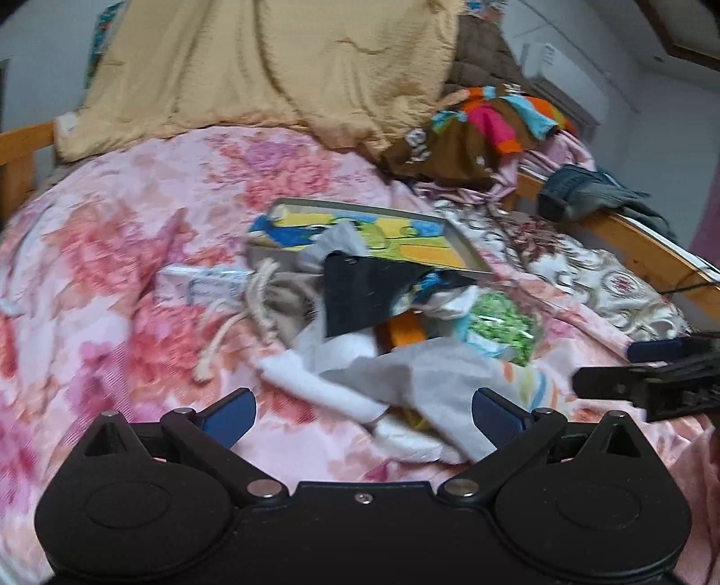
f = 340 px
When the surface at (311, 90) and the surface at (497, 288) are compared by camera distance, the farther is the surface at (311, 90).
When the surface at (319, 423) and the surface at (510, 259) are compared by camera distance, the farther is the surface at (510, 259).
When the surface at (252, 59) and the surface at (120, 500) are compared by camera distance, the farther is the surface at (252, 59).
